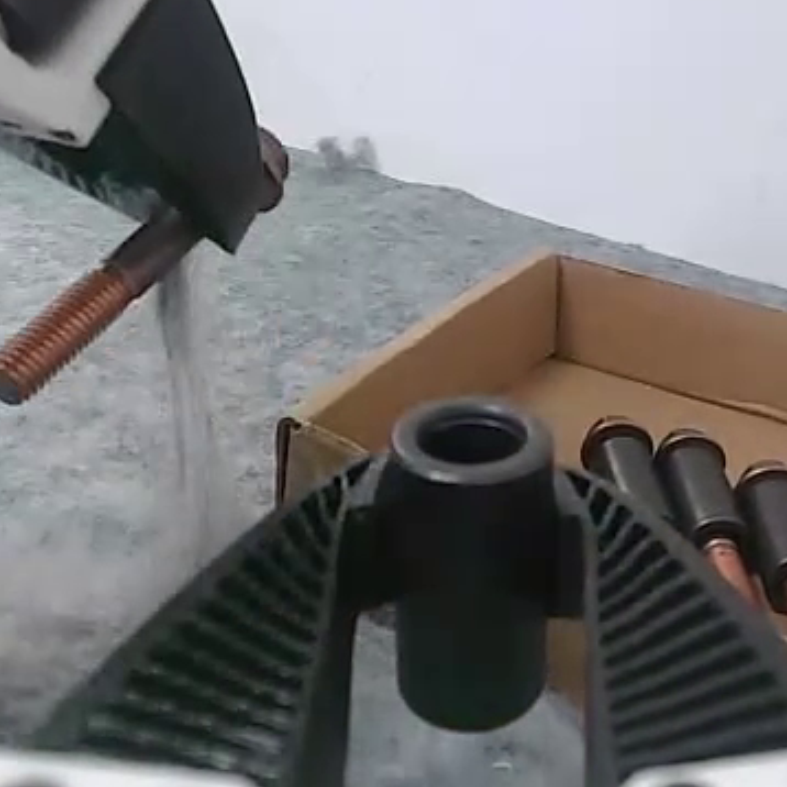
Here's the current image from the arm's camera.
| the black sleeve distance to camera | 11.0 cm |
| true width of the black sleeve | 2.0 cm |
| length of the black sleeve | 3.9 cm |
